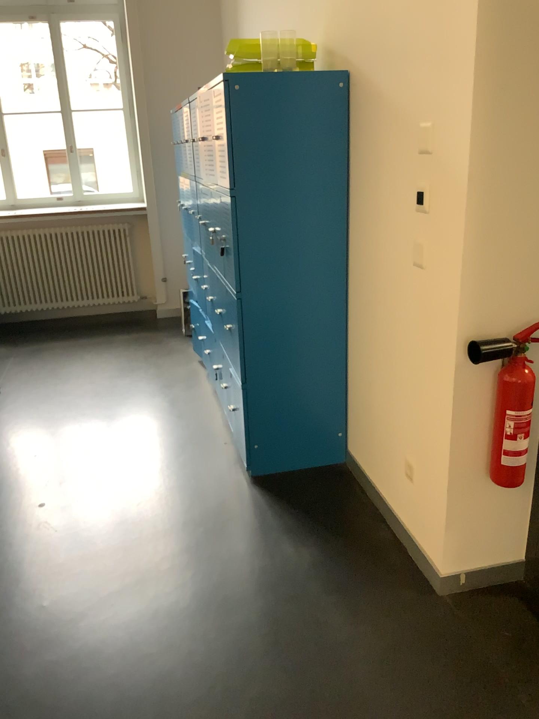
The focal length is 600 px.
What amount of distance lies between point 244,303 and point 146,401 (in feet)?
4.79

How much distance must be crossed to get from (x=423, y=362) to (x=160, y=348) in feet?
10.1

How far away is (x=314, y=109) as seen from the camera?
238cm

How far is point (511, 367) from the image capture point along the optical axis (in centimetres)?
183

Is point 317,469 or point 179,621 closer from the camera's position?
point 179,621

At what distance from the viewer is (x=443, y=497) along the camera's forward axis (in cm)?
194

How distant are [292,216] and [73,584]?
5.41 feet

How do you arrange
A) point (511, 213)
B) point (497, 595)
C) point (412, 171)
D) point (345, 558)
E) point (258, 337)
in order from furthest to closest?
point (258, 337) → point (345, 558) → point (497, 595) → point (412, 171) → point (511, 213)

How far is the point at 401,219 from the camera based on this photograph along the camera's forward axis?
2.06 meters

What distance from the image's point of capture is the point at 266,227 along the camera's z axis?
2.49 m

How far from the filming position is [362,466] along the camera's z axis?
9.01 ft

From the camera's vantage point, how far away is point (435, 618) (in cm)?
197

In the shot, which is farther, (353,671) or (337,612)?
(337,612)

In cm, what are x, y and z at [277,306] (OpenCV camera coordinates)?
(4, -20, 261)

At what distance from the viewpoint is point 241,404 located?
2740 millimetres

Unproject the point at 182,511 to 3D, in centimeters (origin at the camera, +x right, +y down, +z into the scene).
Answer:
(-37, 69, 261)

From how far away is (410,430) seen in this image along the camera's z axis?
2.17 meters

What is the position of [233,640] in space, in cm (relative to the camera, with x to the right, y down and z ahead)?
(-11, 91, 191)

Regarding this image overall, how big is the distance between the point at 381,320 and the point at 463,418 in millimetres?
592

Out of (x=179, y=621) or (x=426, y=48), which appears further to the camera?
(x=179, y=621)

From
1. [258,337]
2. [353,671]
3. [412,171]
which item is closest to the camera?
[353,671]

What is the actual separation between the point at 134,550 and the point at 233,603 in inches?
19.8

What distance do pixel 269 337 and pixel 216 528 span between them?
0.84 m
